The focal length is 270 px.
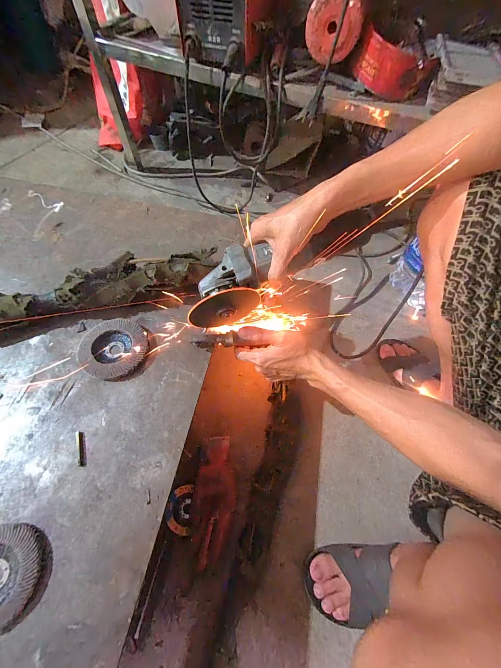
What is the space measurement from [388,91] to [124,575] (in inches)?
34.58

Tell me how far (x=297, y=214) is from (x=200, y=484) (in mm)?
460

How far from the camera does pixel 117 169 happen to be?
91.9 cm

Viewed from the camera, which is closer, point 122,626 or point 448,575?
point 448,575

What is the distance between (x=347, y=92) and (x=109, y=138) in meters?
0.81

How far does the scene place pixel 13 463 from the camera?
1.100 feet

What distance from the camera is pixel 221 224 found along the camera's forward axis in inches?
22.13

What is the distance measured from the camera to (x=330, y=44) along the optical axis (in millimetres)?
516

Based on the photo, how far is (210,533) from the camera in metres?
0.45

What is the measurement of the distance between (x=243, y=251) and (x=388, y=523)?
0.52m

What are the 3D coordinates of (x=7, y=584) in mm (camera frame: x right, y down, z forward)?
(-248, 256, 279)

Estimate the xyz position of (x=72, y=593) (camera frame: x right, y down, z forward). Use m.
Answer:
(-0.180, 0.264, 0.277)

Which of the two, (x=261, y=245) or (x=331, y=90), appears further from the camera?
(x=331, y=90)

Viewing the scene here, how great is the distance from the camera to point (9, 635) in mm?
262

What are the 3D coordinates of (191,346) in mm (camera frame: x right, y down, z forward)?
(-92, 19, 422)

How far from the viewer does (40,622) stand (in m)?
0.27

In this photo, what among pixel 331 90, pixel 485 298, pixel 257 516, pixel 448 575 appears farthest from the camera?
pixel 331 90

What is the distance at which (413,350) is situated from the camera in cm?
61.5

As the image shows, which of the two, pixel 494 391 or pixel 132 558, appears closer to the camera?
pixel 132 558

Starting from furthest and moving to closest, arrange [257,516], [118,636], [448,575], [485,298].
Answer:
1. [257,516]
2. [485,298]
3. [118,636]
4. [448,575]

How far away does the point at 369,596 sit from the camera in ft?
1.31

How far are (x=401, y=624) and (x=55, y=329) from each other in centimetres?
50.3

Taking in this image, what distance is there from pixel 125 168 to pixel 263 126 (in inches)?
19.01
